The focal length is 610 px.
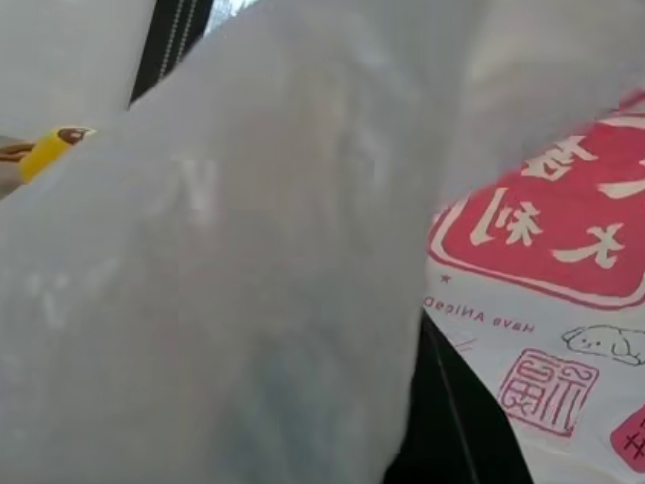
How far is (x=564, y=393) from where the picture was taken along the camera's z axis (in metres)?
0.130

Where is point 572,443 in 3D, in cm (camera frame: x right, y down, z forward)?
(5.1, 4.1, 12.7)

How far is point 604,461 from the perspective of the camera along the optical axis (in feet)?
0.410

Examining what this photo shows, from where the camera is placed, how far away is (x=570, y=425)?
0.421 feet

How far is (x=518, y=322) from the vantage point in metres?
0.137

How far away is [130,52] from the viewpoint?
721 millimetres

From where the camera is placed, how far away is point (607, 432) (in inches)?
5.11

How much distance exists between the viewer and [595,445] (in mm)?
126

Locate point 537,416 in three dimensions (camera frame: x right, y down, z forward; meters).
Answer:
(0.045, 0.037, 0.130)

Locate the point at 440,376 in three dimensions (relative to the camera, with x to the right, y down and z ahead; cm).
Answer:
(1.4, 1.6, 7.2)

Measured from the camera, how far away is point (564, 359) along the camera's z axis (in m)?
0.131

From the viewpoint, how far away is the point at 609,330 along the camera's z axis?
0.129 m
